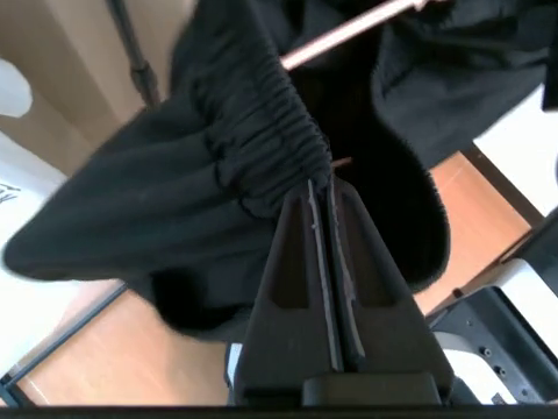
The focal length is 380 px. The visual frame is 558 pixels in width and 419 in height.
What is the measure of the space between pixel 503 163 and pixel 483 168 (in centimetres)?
8.4

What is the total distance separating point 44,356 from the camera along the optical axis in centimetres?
119.1

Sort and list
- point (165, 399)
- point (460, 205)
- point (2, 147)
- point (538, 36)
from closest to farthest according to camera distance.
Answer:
point (538, 36), point (2, 147), point (165, 399), point (460, 205)

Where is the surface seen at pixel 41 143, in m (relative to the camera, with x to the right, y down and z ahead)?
(-0.502, -0.140, 0.815)

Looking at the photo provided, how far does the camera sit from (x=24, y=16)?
594mm

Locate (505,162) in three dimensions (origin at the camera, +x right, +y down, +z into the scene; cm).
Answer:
(90.8, -19.0, 147.6)

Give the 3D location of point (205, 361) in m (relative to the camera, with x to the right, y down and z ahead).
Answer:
(-0.237, 0.490, 1.234)

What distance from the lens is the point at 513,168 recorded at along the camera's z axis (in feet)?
4.796

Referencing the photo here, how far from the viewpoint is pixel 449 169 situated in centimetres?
154.9

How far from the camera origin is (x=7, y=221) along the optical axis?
2.256ft

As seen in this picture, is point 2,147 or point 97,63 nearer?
point 2,147

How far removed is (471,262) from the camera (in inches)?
57.58

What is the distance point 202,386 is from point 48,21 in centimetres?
105.6

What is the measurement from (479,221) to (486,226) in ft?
0.111

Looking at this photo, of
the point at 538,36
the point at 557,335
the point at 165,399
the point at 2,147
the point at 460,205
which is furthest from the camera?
the point at 460,205

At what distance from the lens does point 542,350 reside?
415 mm

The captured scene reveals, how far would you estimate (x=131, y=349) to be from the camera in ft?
3.999

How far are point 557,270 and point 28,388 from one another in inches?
54.47

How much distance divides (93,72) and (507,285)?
817 millimetres

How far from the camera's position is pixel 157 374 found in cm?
120.4

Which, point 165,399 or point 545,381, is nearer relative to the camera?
point 545,381

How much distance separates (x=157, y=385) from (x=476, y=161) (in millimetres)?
1471

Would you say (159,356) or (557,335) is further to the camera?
(159,356)
